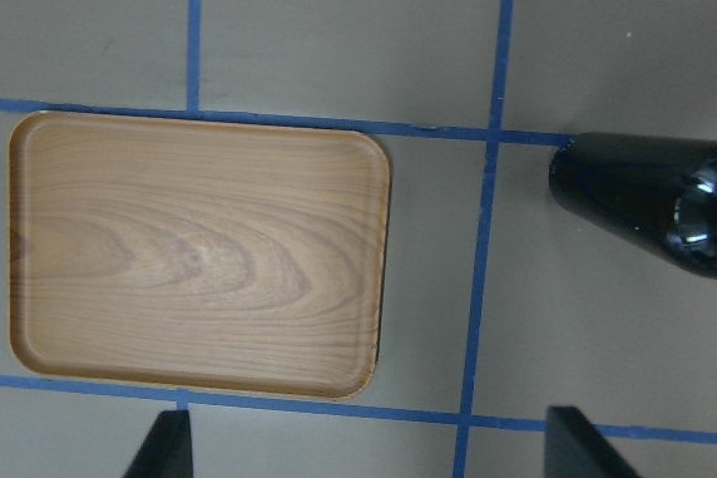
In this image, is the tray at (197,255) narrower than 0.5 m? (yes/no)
Yes.
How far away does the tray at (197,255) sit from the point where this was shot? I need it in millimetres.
482 mm from the camera.
